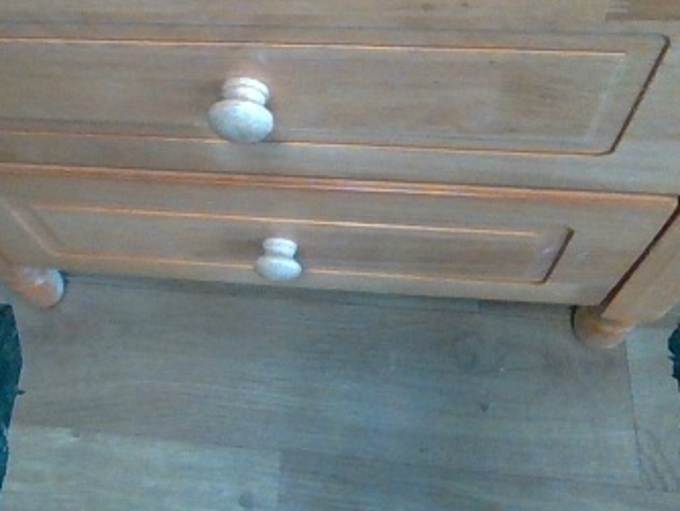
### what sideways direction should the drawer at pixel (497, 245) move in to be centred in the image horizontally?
left

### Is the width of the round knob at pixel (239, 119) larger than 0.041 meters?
No

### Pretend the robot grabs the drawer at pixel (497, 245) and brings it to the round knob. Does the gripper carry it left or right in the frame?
left

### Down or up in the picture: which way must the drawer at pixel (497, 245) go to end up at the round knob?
up

